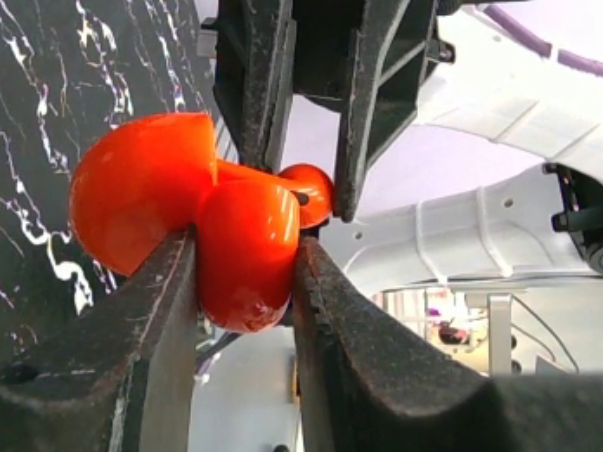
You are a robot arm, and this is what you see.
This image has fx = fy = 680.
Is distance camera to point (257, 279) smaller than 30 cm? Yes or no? Yes.
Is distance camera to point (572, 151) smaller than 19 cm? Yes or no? No.
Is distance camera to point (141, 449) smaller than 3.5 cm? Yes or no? No.
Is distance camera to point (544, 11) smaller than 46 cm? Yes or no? No.
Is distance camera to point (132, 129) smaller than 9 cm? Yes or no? No.
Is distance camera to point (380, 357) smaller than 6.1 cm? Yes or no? No.
